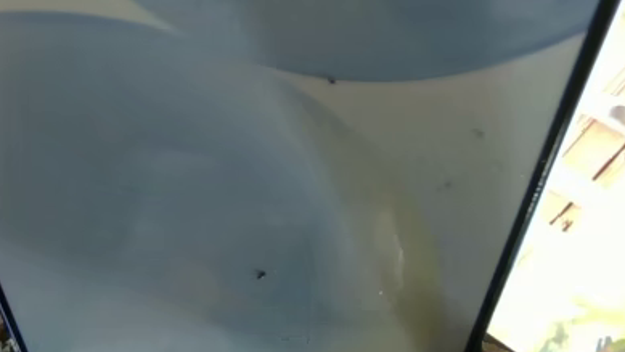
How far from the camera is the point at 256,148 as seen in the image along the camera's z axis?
63 mm

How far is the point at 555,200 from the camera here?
1065 millimetres

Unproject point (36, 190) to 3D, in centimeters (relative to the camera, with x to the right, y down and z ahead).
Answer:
(-3.6, 0.2, 6.4)

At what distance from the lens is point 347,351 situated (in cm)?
8.4

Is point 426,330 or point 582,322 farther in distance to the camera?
point 582,322

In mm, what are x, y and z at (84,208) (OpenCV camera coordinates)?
(-30, 4, 66)

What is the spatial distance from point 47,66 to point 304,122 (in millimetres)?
30

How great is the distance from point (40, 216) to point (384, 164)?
0.149 feet

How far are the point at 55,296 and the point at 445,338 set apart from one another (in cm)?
5.9

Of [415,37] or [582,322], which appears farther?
[582,322]

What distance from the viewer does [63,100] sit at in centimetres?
5.8

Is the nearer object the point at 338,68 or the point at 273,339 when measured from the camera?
the point at 338,68

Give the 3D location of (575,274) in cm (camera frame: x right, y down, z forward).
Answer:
(54.3, 20.3, 115.5)

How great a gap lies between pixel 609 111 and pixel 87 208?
1.058 m

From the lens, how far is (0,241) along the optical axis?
0.068 meters

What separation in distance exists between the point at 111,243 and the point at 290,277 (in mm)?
25

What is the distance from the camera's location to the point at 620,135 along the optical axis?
98.9 centimetres

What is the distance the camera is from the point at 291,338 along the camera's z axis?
8.1 cm

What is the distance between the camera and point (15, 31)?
53 mm

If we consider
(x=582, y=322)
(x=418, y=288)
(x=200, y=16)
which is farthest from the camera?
(x=582, y=322)

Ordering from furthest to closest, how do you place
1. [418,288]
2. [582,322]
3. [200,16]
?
[582,322]
[418,288]
[200,16]

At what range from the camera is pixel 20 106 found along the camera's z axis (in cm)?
5.8
